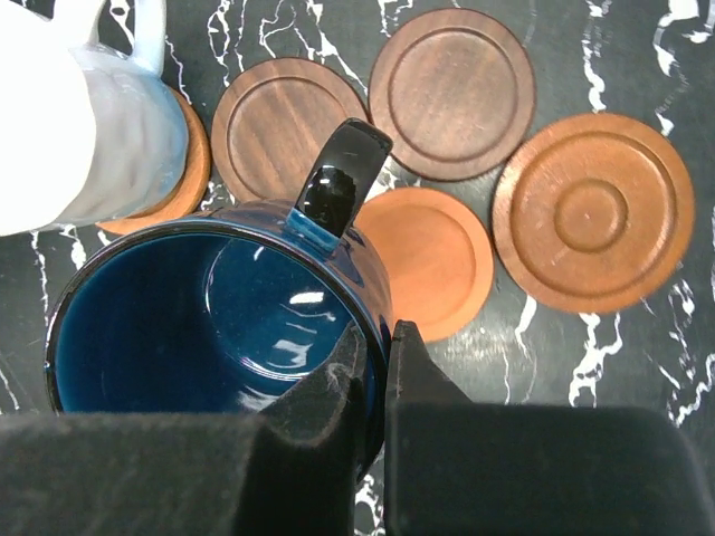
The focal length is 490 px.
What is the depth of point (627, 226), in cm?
26.6
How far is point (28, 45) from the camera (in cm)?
17.4
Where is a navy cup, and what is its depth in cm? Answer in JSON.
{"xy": [205, 312], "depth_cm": 16.5}
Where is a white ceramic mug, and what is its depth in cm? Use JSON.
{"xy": [64, 151], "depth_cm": 18.0}
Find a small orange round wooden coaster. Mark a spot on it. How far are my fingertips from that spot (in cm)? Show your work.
Where the fingertips would meet: at (383, 330), depth ≈ 14.9 cm
Small orange round wooden coaster: at (426, 233), depth ≈ 27.3 cm
Ahead = object depth − fingertip depth = 27.3 − 14.9 = 12.4 cm
Right of the fingertips ≈ 1.8 cm
Down from the fingertips ≈ -3.9 cm
Total distance = √(ahead² + right² + down²) = √(12.4² + 1.8² + (-3.9)²) = 13.1 cm
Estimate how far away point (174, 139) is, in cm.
24.2
